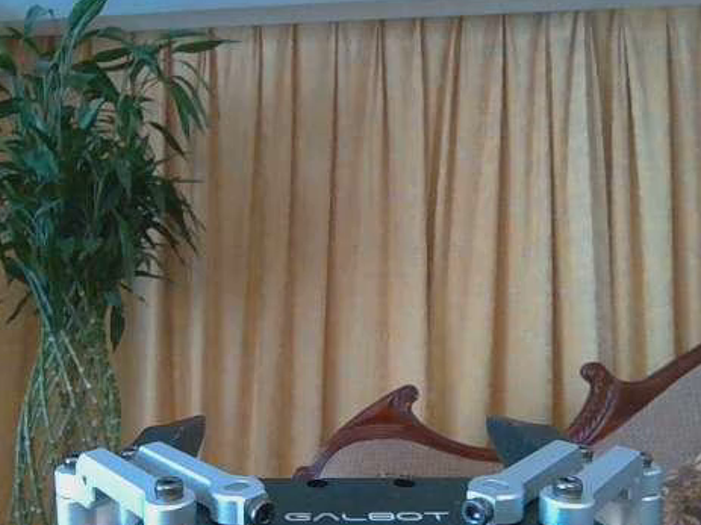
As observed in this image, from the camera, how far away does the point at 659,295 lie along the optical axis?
7.714 feet

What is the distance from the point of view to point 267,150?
98.57 inches

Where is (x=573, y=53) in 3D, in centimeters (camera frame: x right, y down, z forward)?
(88.5, -83.1, 246.0)

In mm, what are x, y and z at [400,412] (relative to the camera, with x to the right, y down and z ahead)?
(153, 462, 1825)

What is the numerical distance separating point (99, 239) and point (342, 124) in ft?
3.86

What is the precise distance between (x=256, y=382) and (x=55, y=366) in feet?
2.81

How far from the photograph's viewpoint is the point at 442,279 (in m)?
2.41

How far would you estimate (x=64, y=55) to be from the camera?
1.76m

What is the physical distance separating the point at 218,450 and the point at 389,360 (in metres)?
0.78

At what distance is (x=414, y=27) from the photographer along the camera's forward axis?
2527 millimetres

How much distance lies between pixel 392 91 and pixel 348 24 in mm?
348

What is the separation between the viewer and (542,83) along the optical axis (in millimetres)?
2469

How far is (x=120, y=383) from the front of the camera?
239.2 centimetres

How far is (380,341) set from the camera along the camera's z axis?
7.868 ft

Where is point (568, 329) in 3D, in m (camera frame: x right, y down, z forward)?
(0.836, 0.259, 2.328)

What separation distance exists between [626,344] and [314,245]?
1.28 metres

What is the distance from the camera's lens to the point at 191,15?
7.999 ft

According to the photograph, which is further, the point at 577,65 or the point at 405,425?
the point at 577,65

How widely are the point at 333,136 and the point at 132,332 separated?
1.16m
